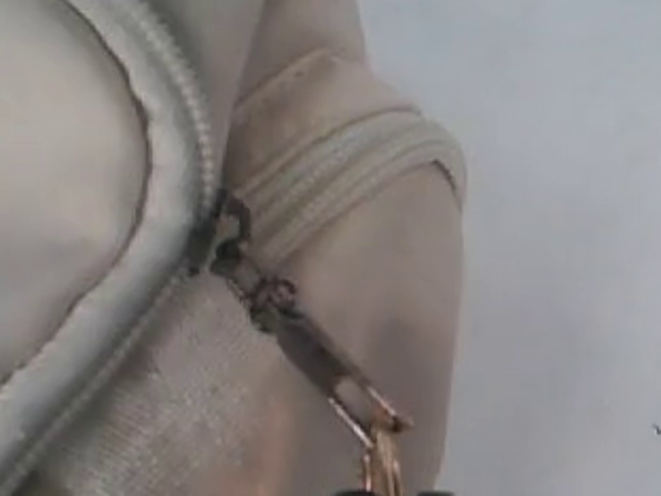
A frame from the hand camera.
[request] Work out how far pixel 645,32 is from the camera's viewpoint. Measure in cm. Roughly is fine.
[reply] The camera is 37 cm from pixel 645,32.
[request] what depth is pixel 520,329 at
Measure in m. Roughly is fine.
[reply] About 0.31 m.
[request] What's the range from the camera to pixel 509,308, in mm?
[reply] Roughly 313 mm from the viewpoint.
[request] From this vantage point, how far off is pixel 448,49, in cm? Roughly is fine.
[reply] Its depth is about 37 cm.
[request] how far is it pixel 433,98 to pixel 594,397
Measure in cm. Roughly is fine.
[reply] They're about 12 cm apart.
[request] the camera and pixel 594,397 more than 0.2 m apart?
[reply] Yep.
